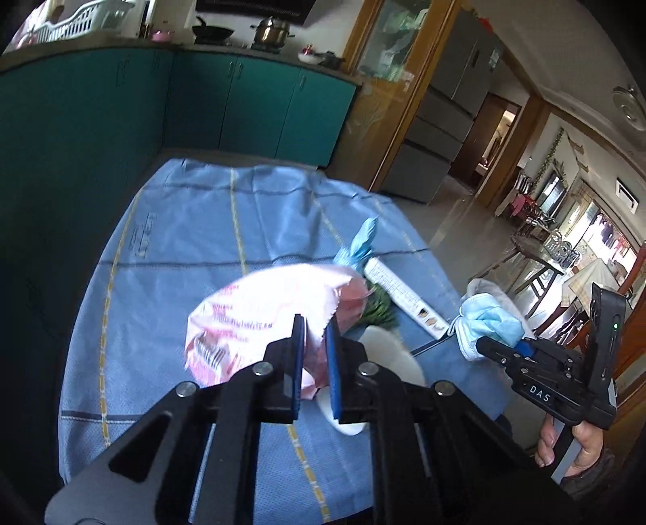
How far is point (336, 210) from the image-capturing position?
0.445 m

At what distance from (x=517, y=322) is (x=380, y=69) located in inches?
66.92

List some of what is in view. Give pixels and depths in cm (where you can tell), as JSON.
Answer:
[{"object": "mask", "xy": [489, 323], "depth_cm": 18.6}, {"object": "blue tablecloth", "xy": [182, 226], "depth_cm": 29.3}, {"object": "crumpled pink plastic wrapper", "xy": [259, 315]}]

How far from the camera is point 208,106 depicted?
4.232 ft

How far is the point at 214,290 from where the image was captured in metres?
0.244

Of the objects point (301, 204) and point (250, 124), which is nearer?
point (301, 204)

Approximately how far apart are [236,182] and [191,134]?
141.2 cm

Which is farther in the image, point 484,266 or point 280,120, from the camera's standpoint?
point 484,266

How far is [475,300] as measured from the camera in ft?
0.673

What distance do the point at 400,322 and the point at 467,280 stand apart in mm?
1465

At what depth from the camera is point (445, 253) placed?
1581mm

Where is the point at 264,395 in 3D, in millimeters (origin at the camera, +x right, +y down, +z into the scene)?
(-15, 42, 68)

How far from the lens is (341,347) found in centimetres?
9.2

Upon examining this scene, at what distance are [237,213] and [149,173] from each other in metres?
1.255

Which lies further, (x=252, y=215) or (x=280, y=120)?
(x=280, y=120)

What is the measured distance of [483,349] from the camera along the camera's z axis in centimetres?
18.8

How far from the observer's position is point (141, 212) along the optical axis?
283mm

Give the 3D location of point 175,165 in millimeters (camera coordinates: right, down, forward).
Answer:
(-248, -170, 376)
